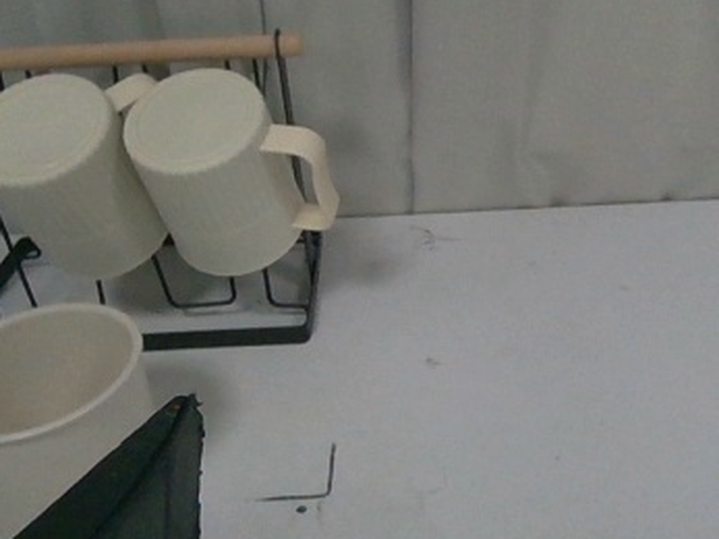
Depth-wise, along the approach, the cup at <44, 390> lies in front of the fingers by 25cm.
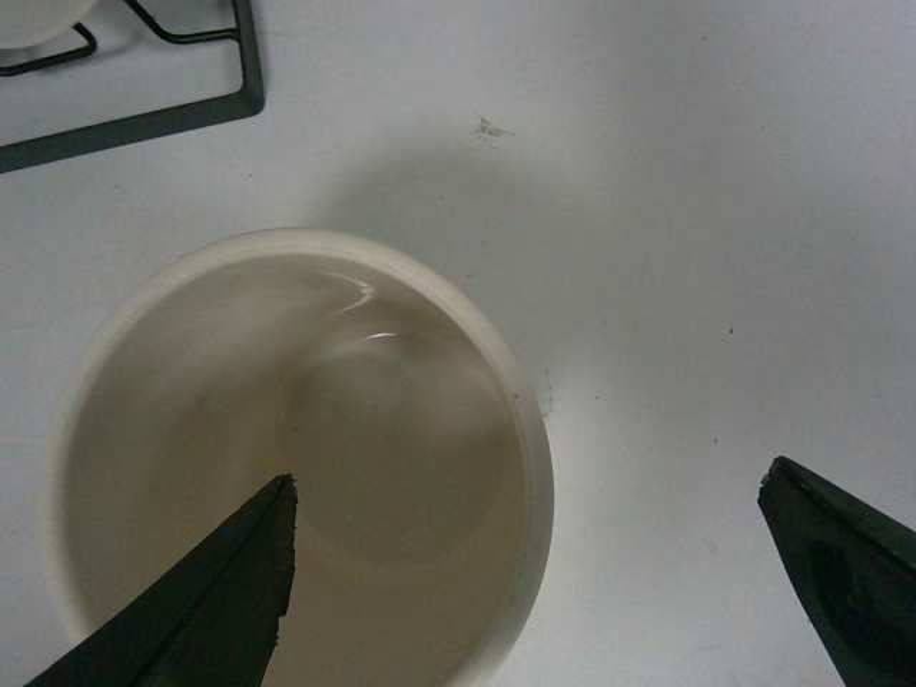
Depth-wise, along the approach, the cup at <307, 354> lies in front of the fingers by 9cm.
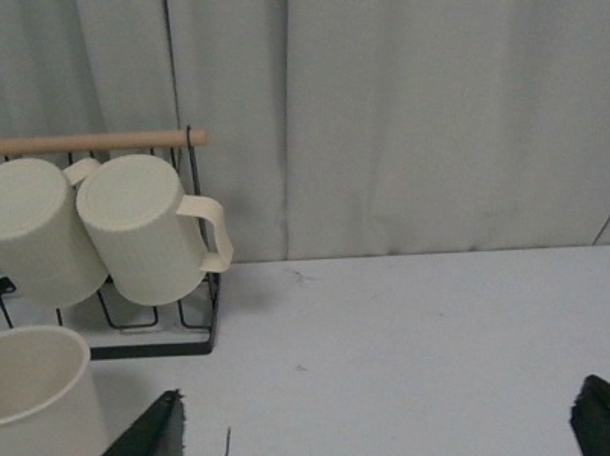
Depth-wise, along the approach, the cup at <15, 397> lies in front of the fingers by 25cm.
